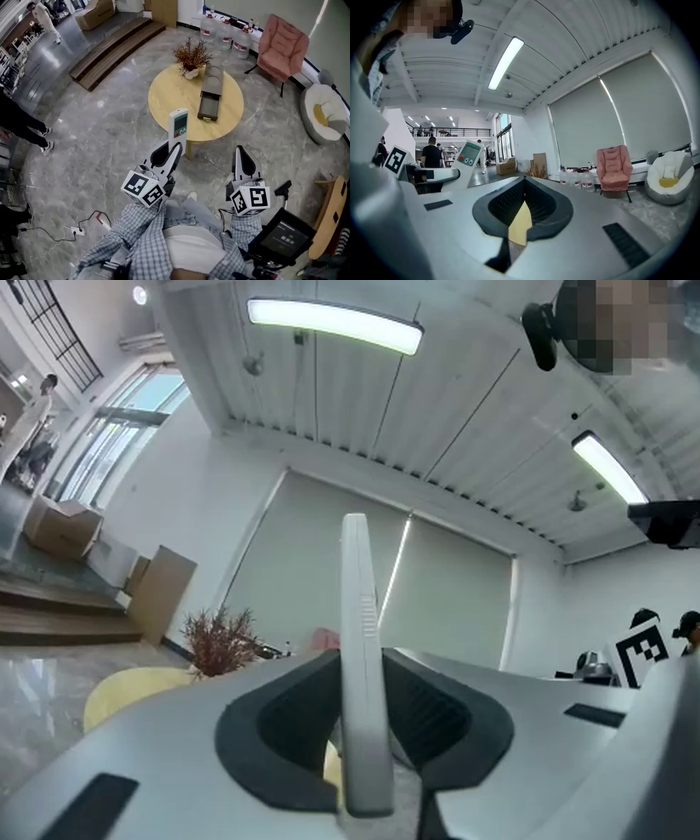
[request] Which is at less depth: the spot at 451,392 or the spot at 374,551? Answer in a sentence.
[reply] Measured from the camera, the closer of the spot at 451,392 and the spot at 374,551 is the spot at 451,392.
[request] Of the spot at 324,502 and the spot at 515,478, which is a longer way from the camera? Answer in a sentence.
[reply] Of the spot at 324,502 and the spot at 515,478, the camera is farther from the spot at 324,502.
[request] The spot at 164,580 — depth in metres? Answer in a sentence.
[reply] From the look of it, the spot at 164,580 is 1.97 m from the camera.
